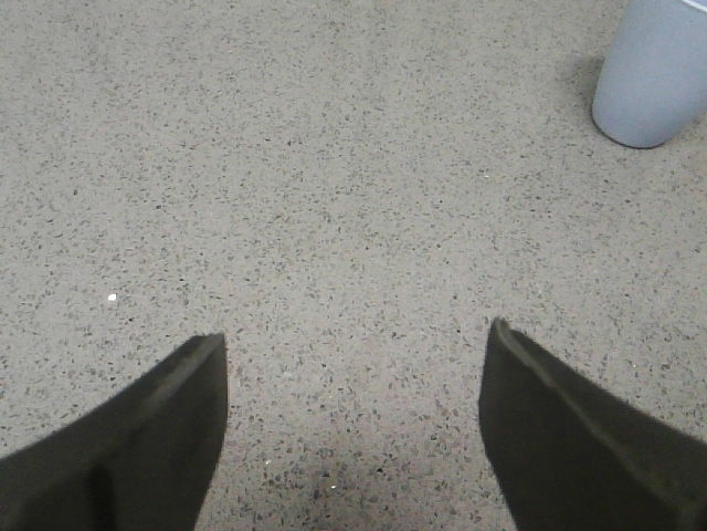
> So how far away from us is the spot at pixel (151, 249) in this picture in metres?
0.293
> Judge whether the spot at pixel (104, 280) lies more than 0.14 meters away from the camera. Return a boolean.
true
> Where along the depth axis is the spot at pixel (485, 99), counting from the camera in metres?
0.377
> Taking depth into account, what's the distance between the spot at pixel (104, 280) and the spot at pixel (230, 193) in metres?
0.083
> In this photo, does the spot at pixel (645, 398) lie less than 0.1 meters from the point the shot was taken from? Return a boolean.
false
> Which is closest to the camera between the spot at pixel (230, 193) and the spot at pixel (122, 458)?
spot at pixel (122, 458)
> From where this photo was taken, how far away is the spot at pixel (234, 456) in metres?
0.237
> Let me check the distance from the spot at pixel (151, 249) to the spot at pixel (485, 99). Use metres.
0.240
